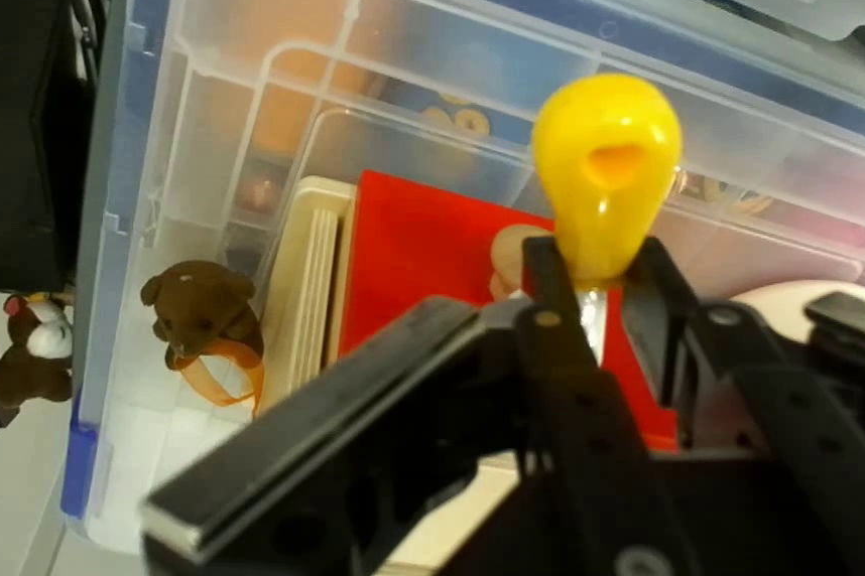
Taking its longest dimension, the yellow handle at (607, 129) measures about four centimetres.
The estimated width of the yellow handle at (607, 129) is three centimetres.
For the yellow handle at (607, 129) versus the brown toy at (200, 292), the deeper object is the brown toy.
